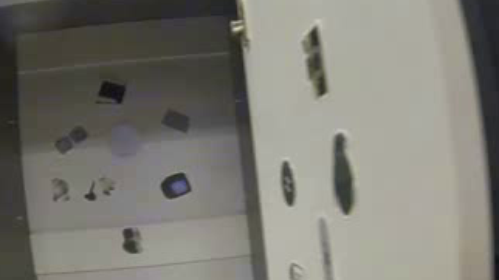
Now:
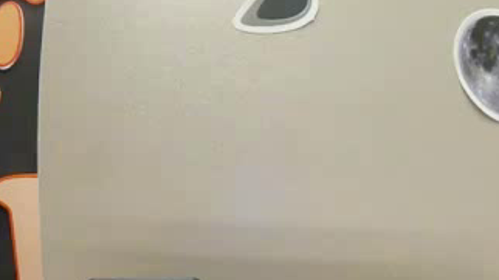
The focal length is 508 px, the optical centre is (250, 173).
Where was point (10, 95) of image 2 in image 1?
out of view
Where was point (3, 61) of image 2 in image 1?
out of view
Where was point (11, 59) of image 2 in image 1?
out of view
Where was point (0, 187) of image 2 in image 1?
out of view
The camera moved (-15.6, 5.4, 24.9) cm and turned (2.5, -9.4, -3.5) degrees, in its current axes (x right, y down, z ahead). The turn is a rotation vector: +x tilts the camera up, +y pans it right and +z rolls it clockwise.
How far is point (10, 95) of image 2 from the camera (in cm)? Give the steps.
Same point in image 1: out of view, so can't triangulate
Estimated depth ≈ 74.1 cm
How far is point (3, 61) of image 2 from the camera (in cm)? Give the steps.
Same point in image 1: out of view, so can't triangulate
Estimated depth ≈ 74.8 cm
